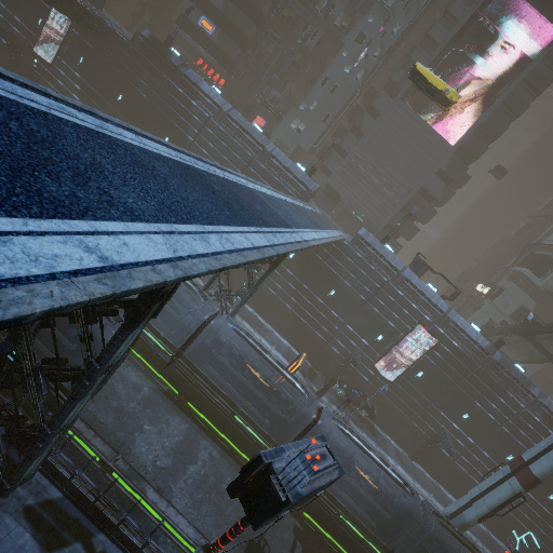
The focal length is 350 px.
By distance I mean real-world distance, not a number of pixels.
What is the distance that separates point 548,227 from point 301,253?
4349 cm

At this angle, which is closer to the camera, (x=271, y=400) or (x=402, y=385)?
(x=271, y=400)

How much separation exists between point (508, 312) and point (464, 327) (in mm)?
21774

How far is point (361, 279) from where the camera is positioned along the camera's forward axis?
111 feet

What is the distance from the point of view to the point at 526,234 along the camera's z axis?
57.3 meters

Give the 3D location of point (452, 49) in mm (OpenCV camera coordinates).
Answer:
(27677, -35346, 55690)

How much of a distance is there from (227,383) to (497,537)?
36727 mm

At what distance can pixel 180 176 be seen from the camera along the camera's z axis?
354 inches

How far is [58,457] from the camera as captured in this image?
43.1 feet

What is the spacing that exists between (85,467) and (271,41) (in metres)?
47.5

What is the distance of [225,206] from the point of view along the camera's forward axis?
9.71m

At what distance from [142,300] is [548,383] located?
7091cm

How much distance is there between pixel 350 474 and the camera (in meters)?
18.8

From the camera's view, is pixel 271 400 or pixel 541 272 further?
pixel 541 272

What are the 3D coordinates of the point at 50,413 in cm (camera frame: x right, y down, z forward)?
(-867, 531, 1340)

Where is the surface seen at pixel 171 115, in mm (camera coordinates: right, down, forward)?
(-10543, -16190, 37085)

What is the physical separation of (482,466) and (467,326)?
48.0ft

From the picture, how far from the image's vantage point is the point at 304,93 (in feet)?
164

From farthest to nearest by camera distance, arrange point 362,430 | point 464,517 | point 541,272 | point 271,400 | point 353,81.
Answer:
point 541,272 → point 353,81 → point 362,430 → point 464,517 → point 271,400

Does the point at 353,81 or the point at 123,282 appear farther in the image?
the point at 353,81

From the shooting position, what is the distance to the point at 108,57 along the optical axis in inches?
1499

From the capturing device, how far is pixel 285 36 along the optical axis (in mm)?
45327

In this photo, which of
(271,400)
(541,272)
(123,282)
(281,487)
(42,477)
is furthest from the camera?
(541,272)
